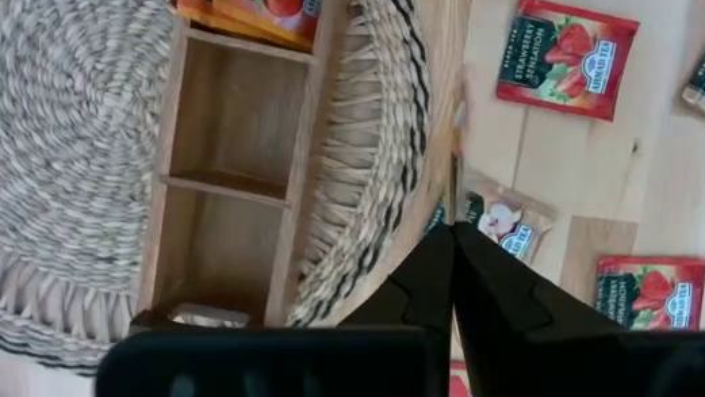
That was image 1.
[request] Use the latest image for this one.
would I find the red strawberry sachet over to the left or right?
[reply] Right.
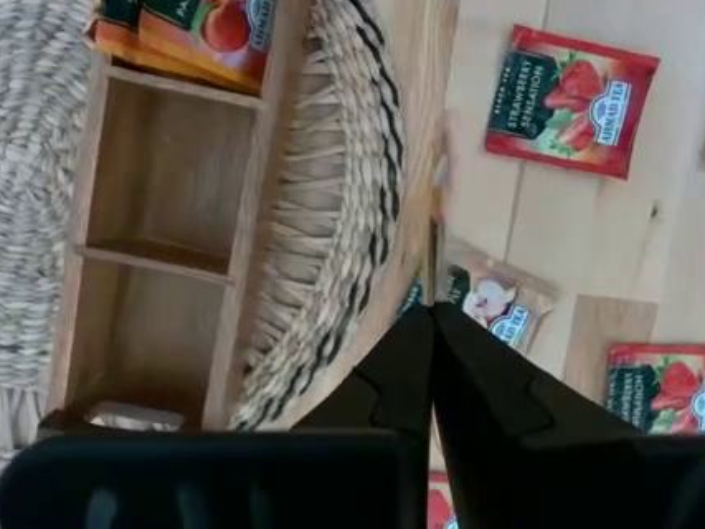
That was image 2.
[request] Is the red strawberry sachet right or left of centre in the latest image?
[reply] Right.
